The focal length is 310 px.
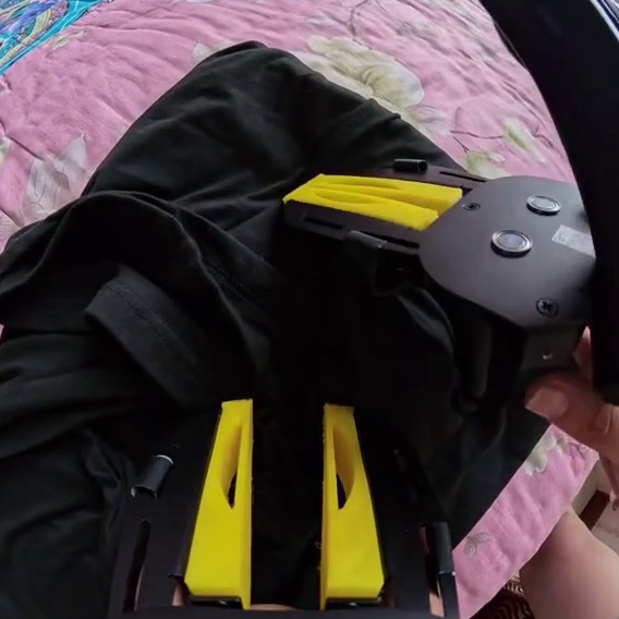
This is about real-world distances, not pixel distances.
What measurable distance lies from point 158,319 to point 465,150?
0.313 metres

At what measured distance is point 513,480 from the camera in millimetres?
212

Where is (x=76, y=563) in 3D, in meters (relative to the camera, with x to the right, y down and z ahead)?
(-0.178, 0.174, 0.130)

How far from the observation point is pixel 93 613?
11.7cm

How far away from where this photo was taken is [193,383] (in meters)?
0.164

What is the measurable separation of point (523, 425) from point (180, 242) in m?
0.290

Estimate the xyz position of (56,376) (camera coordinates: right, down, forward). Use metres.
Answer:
(-0.160, 0.031, 0.151)

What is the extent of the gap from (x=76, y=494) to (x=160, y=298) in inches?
6.06

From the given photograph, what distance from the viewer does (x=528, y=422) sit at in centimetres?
21.2

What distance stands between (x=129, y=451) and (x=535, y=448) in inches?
13.62

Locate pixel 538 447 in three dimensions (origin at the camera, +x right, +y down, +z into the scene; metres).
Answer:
(0.223, 0.113, 0.224)

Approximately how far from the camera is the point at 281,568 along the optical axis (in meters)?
0.155

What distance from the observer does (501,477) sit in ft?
0.650

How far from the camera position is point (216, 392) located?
16.9 cm

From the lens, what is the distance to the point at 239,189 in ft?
0.721

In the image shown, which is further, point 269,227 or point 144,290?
point 269,227

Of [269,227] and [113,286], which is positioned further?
[269,227]

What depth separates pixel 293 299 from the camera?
0.642 ft

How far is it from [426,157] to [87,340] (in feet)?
0.931

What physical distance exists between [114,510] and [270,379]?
0.422 ft
